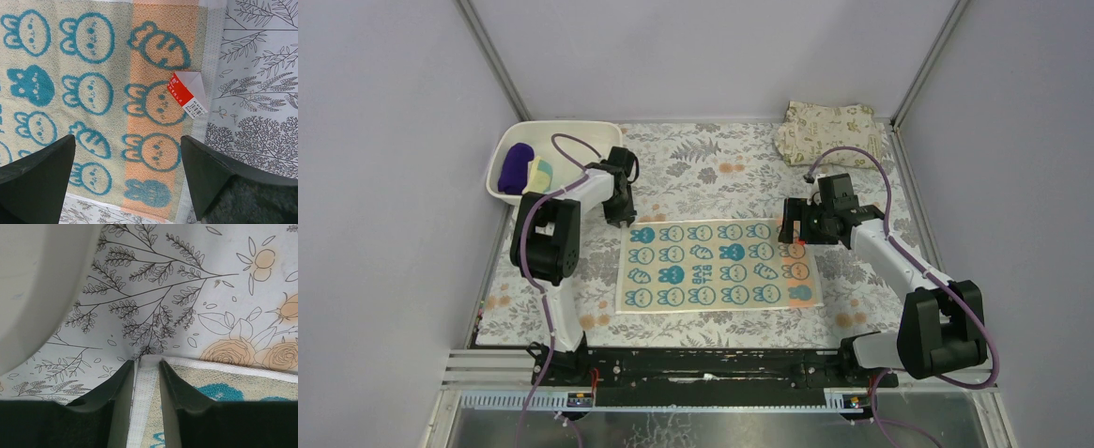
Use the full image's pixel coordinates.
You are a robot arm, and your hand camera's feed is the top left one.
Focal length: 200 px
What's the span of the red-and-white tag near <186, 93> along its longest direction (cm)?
4.7
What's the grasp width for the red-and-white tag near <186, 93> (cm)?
2.9
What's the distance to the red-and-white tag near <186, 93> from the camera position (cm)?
19.1
